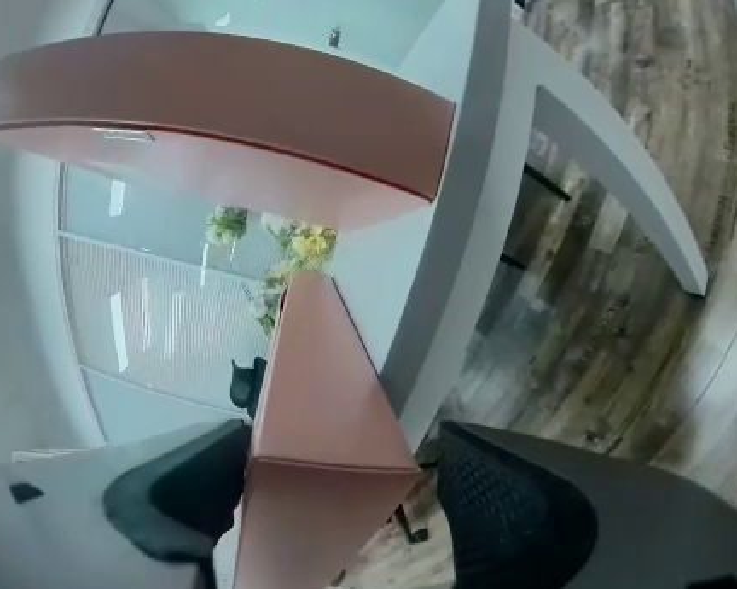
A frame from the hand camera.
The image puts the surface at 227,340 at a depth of 1.5 m.
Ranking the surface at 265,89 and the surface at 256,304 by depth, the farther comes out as the surface at 256,304.
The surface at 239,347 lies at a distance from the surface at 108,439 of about 2.2 m.
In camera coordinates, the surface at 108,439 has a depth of 1.6 m.
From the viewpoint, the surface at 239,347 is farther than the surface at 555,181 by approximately 0.7 m.
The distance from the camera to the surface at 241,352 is 1.5 m.
